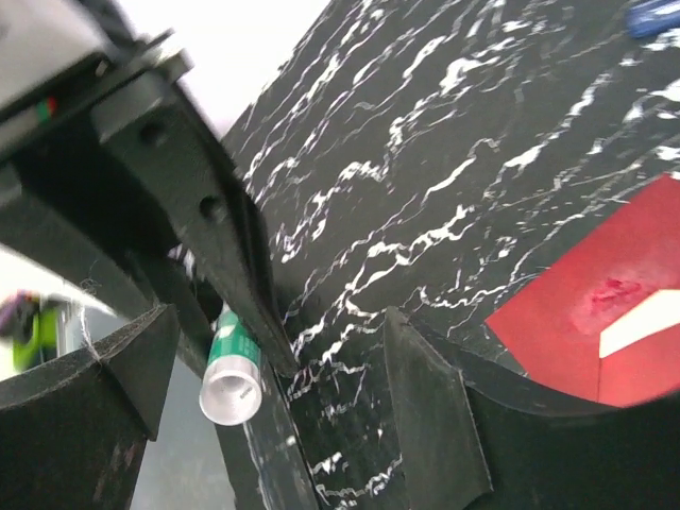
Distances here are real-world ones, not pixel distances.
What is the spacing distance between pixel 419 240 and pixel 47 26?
1.237 ft

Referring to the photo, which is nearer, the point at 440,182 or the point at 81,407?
the point at 81,407

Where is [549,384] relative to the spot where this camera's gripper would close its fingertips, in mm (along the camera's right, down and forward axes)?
(175, 77, 204)

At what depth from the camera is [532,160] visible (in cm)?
40.3

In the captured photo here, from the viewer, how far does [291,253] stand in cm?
56.4

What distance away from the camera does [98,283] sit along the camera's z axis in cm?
14.9

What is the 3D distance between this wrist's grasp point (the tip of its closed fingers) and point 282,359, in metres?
0.042

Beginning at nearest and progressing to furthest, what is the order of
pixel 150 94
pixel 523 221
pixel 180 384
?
pixel 150 94, pixel 523 221, pixel 180 384

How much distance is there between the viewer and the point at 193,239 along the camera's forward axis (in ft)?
0.502

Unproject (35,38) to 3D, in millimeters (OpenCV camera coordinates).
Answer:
(-79, -56, 113)

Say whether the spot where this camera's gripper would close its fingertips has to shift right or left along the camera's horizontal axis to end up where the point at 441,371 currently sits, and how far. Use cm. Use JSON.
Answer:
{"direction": "right", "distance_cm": 3.9}

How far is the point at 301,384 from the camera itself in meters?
0.506

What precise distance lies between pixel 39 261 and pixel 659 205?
0.376 metres

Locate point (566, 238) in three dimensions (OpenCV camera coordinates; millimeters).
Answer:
(175, -13, 372)

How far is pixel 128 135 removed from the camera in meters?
0.122

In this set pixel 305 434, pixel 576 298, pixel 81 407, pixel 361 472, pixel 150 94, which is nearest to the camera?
pixel 81 407

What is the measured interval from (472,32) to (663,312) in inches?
12.30

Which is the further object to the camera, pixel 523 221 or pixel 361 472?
pixel 361 472

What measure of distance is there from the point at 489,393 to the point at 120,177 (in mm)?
133

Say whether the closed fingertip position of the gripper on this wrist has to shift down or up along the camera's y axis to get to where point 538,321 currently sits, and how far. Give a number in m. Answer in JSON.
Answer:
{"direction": "down", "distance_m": 0.032}

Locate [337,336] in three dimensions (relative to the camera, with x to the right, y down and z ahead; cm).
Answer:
(-0.4, 8.6, 49.0)

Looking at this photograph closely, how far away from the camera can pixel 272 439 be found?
20.26 inches

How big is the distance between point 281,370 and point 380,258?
30.1cm

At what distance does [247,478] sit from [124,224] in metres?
0.447

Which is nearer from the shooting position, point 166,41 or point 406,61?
point 166,41

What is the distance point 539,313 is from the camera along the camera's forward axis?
36.7 centimetres

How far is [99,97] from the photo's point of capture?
0.122 meters
